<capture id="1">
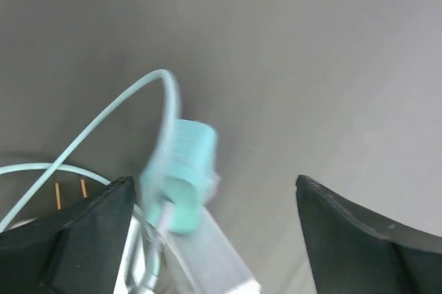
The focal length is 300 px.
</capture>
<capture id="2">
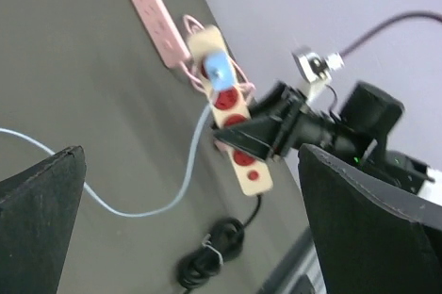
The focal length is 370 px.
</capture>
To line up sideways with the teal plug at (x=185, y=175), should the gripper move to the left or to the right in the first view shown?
left
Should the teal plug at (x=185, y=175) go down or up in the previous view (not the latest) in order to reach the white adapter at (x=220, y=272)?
down
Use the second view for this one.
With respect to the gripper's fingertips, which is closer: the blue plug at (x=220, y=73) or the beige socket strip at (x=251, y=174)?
the blue plug
